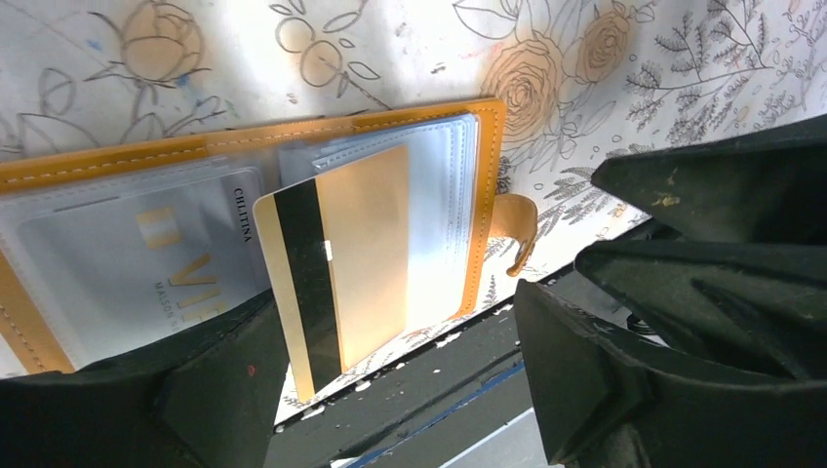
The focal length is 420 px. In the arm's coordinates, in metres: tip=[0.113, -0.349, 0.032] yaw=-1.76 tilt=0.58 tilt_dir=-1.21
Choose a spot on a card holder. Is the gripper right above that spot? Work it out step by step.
Card holder: pixel (59, 187)
Going straight down, the gripper lands at: (398, 277)
Error right in the image ≈ -0.085 m
Error up in the image ≈ 0.052 m
Image right, in the arm's axes = (cos(yaw), sin(yaw)) = (cos(-1.76), sin(-1.76)) = (-0.188, -0.982)
Image up, in the arm's axes = (-sin(yaw), cos(yaw)) = (0.982, -0.188)
Move = error right × image right + error up × image up = -0.085 × (-0.188, -0.982) + 0.052 × (0.982, -0.188) = (0.067, 0.074) m
Target = tip + move = (0.113, -0.349) + (0.067, 0.074) = (0.180, -0.275) m
Distance to move = √(0.067² + 0.074²) = 0.100 m
Lined up (within 0.02 m)? 0.100 ≥ 0.02, so no
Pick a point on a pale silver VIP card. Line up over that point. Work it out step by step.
Pale silver VIP card: pixel (147, 260)
Going straight down, the gripper lands at: (398, 277)
Error right in the image ≈ -0.074 m
Error up in the image ≈ 0.029 m
Image right, in the arm's axes = (cos(yaw), sin(yaw)) = (cos(-1.76), sin(-1.76)) = (-0.188, -0.982)
Image up, in the arm's axes = (-sin(yaw), cos(yaw)) = (0.982, -0.188)
Move = error right × image right + error up × image up = -0.074 × (-0.188, -0.982) + 0.029 × (0.982, -0.188) = (0.042, 0.067) m
Target = tip + move = (0.113, -0.349) + (0.042, 0.067) = (0.155, -0.282) m
Distance to move = √(0.042² + 0.067²) = 0.079 m
Lined up before moving (within 0.02 m)? 0.079 ≥ 0.02, so no
